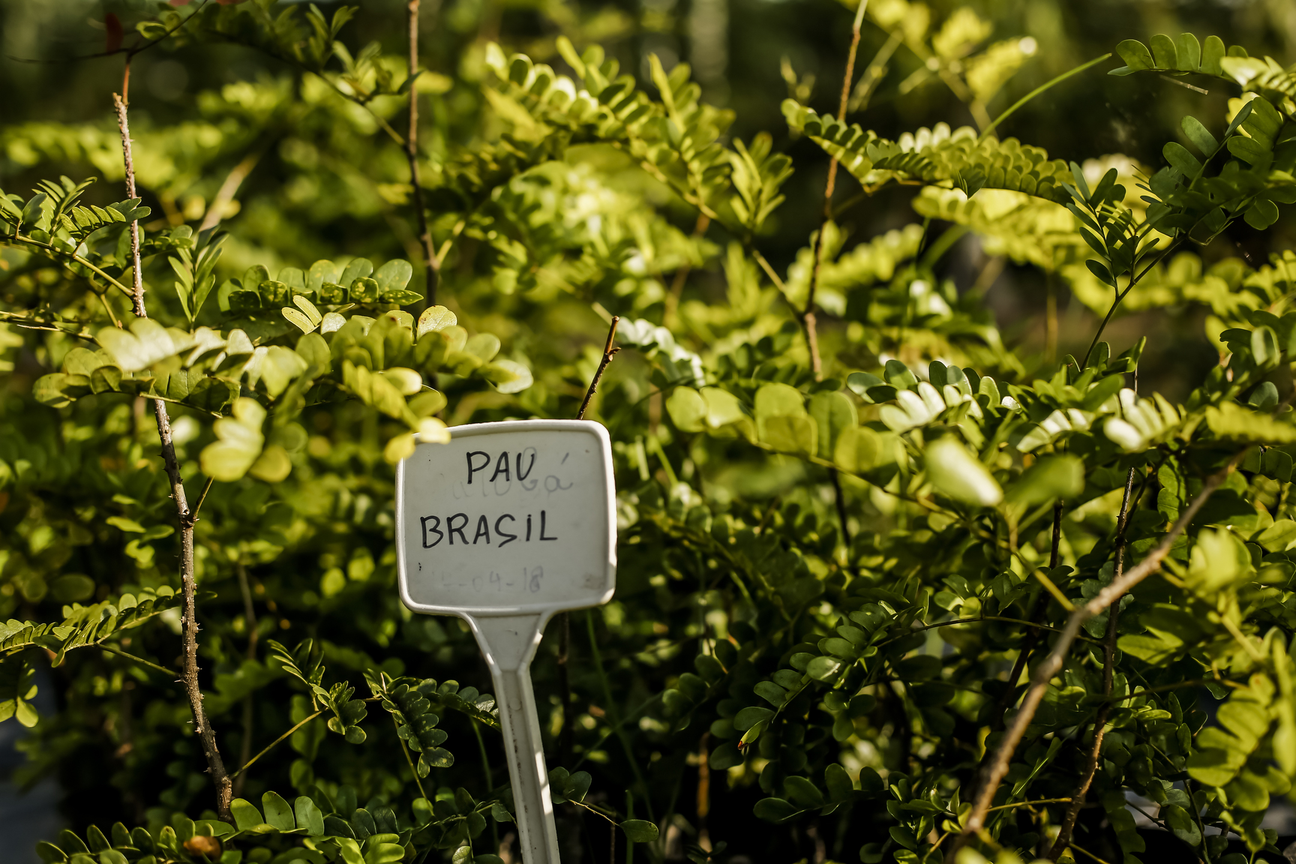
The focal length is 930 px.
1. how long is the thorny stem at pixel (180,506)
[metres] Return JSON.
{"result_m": 0.270}
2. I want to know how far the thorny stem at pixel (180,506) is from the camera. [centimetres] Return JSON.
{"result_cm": 31.7}
